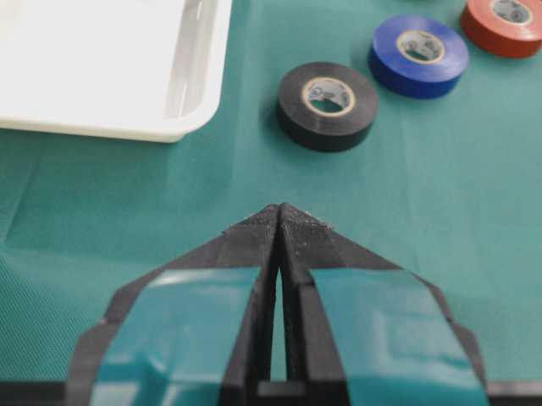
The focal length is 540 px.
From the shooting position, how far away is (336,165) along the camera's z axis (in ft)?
1.17

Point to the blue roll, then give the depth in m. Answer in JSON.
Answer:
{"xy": [418, 55], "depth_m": 0.416}

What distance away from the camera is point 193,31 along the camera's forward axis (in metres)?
0.41

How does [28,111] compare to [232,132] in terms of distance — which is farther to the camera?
[232,132]

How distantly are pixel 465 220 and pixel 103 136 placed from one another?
9.09 inches

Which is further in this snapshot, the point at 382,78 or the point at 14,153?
the point at 382,78

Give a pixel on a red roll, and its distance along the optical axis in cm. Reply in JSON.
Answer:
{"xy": [501, 25], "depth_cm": 43.0}

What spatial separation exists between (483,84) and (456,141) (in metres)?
0.07

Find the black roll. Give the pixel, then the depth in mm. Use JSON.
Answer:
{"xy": [328, 106], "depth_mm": 382}

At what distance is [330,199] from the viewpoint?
0.34m

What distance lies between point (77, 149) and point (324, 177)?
6.28 inches

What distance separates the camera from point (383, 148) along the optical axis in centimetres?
36.9

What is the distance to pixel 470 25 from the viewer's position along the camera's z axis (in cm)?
44.1

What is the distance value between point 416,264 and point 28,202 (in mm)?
233

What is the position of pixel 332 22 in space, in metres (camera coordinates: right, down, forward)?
(0.058, -0.145, 0.441)

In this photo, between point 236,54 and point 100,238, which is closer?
point 100,238

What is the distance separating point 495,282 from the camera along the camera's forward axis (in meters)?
0.32

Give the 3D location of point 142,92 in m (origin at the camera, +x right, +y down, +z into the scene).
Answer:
(-0.083, -0.074, 0.374)

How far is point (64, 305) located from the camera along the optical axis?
0.934ft

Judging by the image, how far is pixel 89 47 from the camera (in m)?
0.39
